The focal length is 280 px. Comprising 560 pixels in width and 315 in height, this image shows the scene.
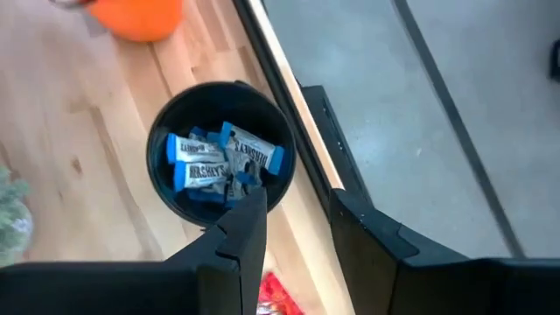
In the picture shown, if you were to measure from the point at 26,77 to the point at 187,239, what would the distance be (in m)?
0.296

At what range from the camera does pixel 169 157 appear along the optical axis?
12.08 inches

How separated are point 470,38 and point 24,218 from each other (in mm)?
1991

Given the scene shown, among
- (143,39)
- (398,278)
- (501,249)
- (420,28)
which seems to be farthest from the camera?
(420,28)

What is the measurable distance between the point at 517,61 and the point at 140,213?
2.071 meters

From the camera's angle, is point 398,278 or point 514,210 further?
point 514,210

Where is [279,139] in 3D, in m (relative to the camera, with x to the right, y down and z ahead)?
(0.001, -0.019, 0.326)

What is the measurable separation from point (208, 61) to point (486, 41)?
1808 millimetres

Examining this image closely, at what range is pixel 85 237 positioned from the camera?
0.348 metres

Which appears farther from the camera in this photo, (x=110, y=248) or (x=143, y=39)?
(x=143, y=39)

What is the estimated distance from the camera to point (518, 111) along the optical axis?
1547mm

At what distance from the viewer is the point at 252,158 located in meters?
0.345

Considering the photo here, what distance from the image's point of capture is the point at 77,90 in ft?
1.229

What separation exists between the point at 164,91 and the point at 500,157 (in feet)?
5.606

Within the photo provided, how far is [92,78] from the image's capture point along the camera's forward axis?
1.249ft

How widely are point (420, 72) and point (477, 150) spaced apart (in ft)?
1.642

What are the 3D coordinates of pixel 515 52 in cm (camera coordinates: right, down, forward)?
(136.0, -59.9, 161.6)

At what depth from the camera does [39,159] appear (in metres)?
0.353

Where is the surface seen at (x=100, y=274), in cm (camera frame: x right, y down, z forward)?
(-2.1, 1.4, 3.3)

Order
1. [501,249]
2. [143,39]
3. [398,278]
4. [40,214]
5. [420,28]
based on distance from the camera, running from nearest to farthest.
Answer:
[398,278]
[40,214]
[143,39]
[501,249]
[420,28]

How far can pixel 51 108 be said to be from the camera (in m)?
0.365

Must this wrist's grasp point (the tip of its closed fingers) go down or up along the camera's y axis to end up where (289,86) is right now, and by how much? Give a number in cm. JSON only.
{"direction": "up", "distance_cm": 12.1}

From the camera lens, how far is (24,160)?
1.147 feet

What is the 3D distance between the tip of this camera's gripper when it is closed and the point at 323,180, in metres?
0.297

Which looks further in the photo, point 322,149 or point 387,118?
point 387,118

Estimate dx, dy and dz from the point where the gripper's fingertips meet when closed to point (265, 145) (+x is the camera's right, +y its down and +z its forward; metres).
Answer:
(-0.026, -0.031, 0.223)

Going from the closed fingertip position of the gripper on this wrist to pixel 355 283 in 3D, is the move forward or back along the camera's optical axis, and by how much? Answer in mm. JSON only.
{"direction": "back", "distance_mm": 26}
